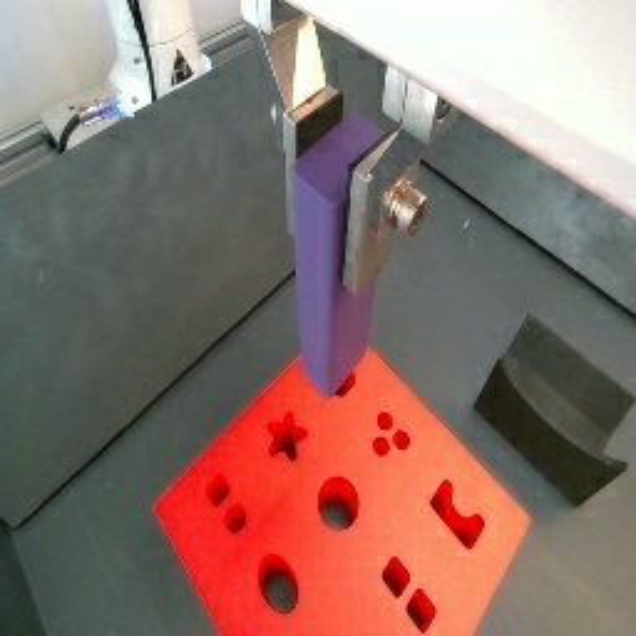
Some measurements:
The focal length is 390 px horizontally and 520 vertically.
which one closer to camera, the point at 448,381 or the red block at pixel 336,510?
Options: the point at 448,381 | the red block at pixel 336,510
the red block at pixel 336,510
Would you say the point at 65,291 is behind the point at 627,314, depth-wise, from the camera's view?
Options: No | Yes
No
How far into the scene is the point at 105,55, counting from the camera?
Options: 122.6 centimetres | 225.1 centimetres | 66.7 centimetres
66.7 centimetres
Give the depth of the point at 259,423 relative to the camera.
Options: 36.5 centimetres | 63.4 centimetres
36.5 centimetres
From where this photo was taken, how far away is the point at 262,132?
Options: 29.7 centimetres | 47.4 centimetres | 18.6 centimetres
47.4 centimetres
